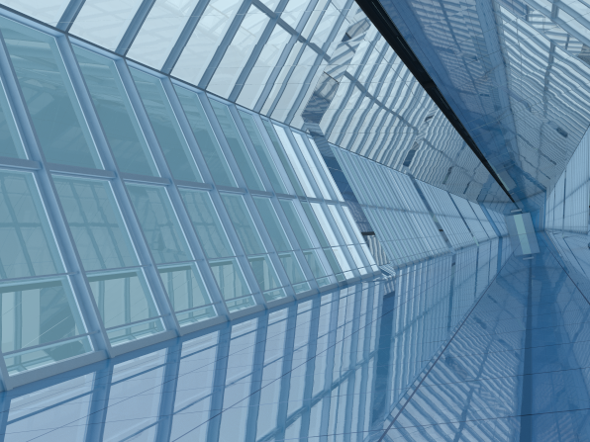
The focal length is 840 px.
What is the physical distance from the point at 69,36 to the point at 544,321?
27.8 feet

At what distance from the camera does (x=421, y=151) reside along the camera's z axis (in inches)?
1296

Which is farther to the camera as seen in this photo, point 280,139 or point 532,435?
point 280,139

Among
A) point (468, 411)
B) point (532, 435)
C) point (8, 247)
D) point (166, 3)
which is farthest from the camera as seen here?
point (8, 247)

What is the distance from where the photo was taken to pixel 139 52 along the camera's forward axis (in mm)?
13815

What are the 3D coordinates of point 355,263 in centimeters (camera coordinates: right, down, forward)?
(147, 94, 2187)

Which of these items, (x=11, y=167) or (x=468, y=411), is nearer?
(x=468, y=411)

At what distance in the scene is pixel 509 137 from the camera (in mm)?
31538

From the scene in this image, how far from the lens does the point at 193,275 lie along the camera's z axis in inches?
1270

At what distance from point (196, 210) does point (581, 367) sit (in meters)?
29.3

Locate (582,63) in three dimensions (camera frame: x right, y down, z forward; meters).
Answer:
(7.06, -3.81, 20.90)

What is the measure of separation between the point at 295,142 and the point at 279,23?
10.9 m

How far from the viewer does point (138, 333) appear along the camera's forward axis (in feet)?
110

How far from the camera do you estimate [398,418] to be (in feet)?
12.7

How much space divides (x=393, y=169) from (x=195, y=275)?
12.7 meters

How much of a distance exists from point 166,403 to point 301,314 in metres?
6.93

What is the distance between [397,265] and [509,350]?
84.7ft

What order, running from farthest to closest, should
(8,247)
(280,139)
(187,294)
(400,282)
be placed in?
(8,247) → (187,294) → (280,139) → (400,282)

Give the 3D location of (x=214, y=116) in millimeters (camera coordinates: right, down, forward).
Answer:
(-1710, -2173, 18023)

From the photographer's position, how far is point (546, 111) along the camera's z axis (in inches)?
1094

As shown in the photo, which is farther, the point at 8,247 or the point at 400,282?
the point at 8,247

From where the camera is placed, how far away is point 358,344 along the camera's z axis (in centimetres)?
715

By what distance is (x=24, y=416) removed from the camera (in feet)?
19.3
